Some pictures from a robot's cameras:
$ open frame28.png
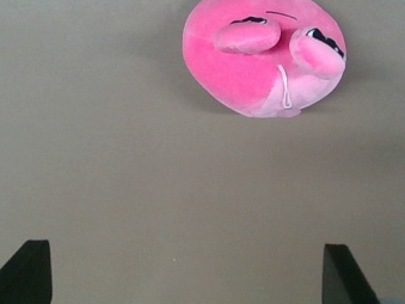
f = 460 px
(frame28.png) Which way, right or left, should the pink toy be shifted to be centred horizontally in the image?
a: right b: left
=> b
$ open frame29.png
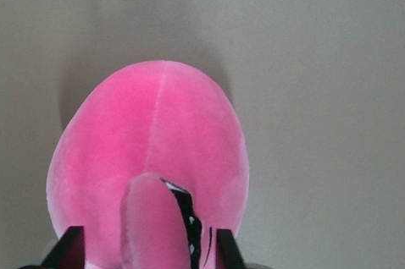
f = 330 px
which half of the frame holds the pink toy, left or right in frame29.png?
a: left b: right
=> a
